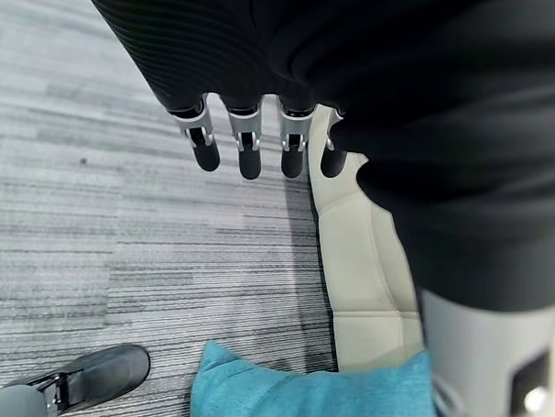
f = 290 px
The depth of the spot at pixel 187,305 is 0.546 meters.
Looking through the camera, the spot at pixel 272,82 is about 0.100 meters away.
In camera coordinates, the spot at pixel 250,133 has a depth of 0.167 meters.
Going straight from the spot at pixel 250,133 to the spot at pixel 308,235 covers 0.533 meters.
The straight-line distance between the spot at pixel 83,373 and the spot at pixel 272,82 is 0.532 meters.
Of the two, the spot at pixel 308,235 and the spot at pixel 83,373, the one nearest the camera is the spot at pixel 83,373.
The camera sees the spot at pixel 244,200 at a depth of 0.661 meters.
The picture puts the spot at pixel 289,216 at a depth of 0.682 meters.
